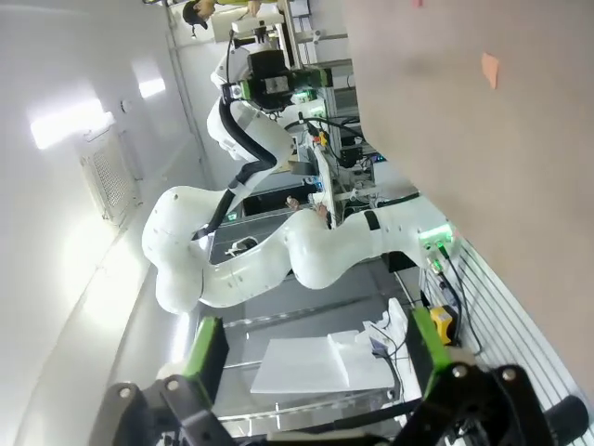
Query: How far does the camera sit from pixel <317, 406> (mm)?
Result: Its depth is about 2475 mm.
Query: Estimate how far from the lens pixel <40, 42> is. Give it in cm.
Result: It's roughly 158.2 cm from the lens.
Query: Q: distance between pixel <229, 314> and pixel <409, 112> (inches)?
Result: Around 136.4 in.
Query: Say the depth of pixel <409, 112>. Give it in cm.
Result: About 51.7 cm from the camera.
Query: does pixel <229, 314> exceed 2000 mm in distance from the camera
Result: yes
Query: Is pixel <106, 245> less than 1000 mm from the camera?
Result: no
